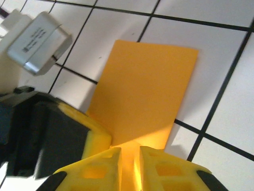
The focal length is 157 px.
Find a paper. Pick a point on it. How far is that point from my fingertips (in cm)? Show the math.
Where the fingertips would meet: at (130, 155), depth ≈ 9.3 cm
Paper: at (147, 88), depth ≈ 16.4 cm
Forward = object depth - fingertip depth = 16.4 - 9.3 = 7.1 cm
Right of the fingertips ≈ 1.9 cm
Down from the fingertips ≈ -4.4 cm
Distance = √(forward² + right² + down²) = √(7.1² + 1.9² + (-4.4)²) = 8.6 cm
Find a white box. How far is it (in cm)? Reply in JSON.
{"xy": [37, 44], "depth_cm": 11.0}
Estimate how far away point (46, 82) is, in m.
0.236
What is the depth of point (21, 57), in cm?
10.8
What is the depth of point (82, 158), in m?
0.132
